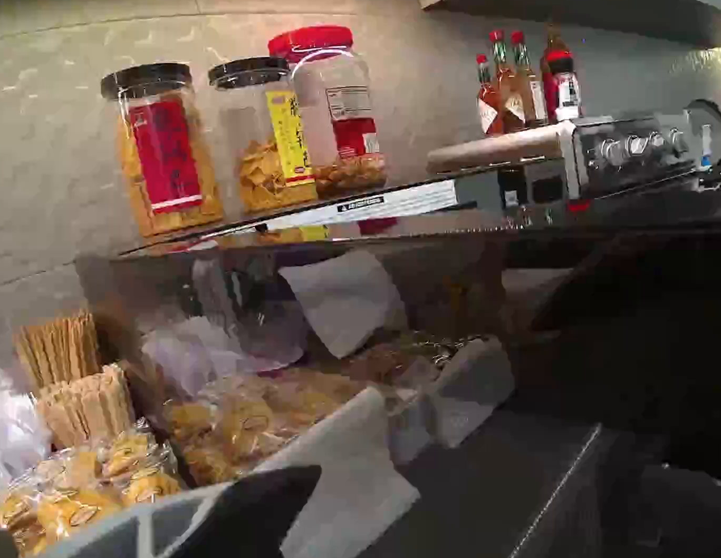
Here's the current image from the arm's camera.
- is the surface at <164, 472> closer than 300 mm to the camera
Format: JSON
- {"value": false}
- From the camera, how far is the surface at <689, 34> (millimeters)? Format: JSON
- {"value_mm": 1491}
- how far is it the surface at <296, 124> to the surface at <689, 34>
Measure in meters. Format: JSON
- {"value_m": 1.540}
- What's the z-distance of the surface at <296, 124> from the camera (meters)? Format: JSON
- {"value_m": 0.654}
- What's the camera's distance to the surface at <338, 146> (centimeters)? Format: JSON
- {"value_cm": 74.9}
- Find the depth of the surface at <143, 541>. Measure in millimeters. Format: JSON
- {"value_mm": 75}
